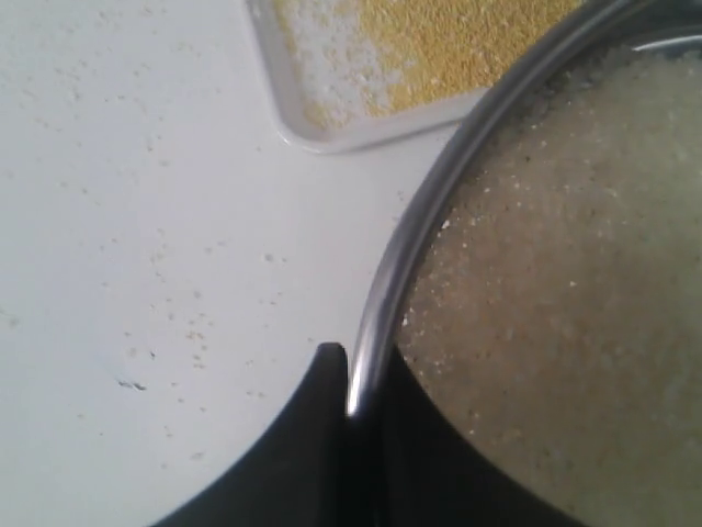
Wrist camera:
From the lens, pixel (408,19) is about 309mm away.
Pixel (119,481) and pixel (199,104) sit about 199mm from each other.
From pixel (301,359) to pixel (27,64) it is 247mm.
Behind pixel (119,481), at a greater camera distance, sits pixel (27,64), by 80mm.
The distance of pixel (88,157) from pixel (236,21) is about 118mm.
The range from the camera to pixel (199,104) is 312mm.
